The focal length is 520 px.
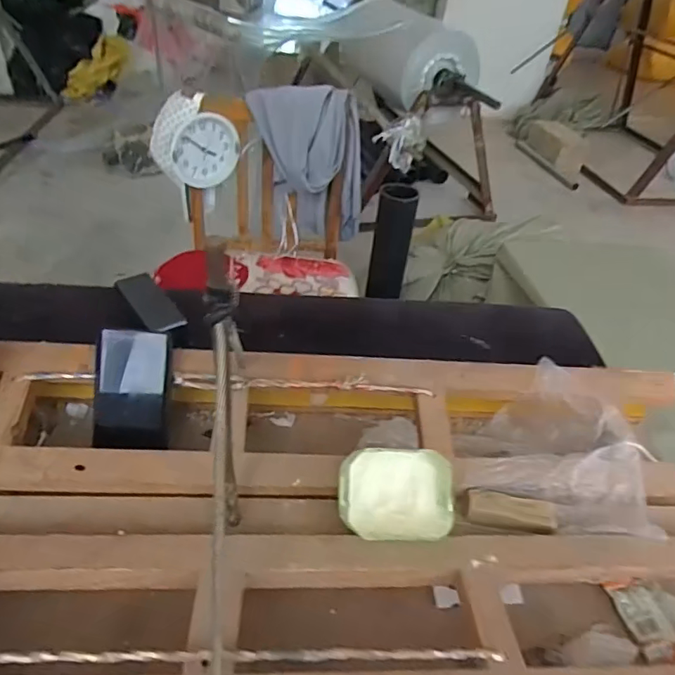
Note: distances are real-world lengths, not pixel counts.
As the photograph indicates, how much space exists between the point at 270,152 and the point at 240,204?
0.564ft

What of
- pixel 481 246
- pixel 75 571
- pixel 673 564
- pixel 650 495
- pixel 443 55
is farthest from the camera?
pixel 443 55

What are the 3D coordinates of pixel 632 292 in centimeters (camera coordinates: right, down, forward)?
(93.6, -14.4, 163.8)

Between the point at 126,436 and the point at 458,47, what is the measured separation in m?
2.346

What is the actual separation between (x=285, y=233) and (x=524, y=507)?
0.968m

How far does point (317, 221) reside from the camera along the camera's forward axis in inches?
53.72

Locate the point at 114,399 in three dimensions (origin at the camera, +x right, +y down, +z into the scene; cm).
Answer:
(-23.3, 6.4, 54.0)

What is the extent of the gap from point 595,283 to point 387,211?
0.862 metres

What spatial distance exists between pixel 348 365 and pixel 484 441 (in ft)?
0.601

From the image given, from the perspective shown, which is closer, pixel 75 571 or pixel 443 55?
pixel 75 571

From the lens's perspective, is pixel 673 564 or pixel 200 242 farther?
pixel 200 242

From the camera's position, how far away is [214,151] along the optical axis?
1.153 m

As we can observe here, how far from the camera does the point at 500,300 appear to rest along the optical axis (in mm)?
1360

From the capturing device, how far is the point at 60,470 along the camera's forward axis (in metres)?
0.488

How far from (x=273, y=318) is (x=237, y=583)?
18.66 inches

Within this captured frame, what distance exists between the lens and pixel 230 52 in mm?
2271

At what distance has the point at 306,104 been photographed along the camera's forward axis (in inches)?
43.39

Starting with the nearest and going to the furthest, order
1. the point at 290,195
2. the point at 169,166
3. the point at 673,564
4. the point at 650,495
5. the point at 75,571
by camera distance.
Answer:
the point at 75,571 → the point at 673,564 → the point at 650,495 → the point at 169,166 → the point at 290,195

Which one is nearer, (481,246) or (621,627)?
(621,627)

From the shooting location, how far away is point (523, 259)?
166.9 centimetres

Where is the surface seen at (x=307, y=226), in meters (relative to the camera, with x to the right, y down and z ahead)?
(-0.079, -0.293, 1.366)

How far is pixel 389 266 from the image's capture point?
128.3 centimetres

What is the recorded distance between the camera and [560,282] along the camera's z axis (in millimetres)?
1668
